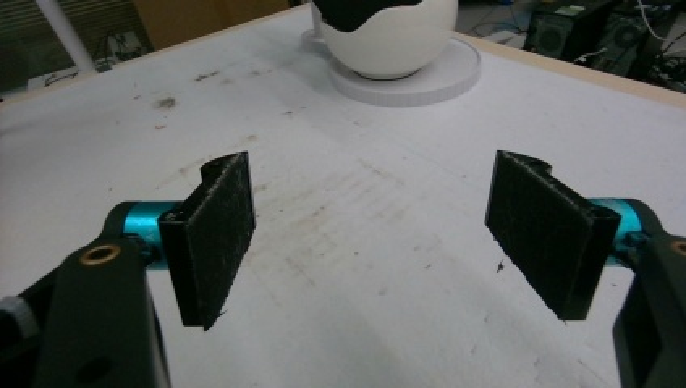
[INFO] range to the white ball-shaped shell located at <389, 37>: 12.1 inches
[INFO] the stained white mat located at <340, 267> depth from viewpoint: 8.5 inches
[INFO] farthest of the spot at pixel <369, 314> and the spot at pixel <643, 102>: The spot at pixel <643, 102>
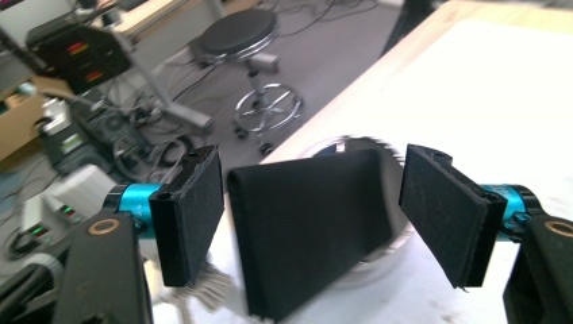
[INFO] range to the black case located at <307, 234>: 8.3 inches
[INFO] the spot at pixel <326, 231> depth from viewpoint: 8.8 inches
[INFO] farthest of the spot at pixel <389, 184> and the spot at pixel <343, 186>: The spot at pixel <389, 184>
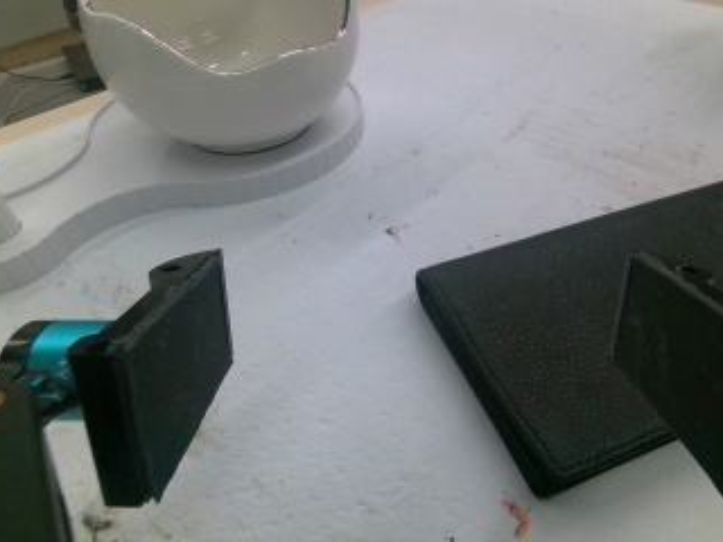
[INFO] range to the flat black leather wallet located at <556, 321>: 7.0 inches
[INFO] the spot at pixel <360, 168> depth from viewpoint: 11.3 inches
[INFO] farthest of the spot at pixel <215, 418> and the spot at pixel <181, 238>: The spot at pixel <181, 238>
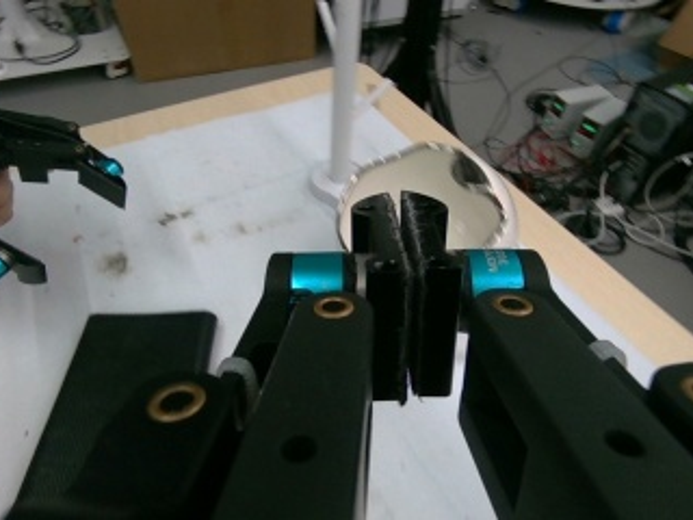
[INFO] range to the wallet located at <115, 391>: 12.5 inches
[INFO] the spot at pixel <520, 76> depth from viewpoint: 79.6 inches
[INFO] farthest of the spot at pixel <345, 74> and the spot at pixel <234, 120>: The spot at pixel <234, 120>
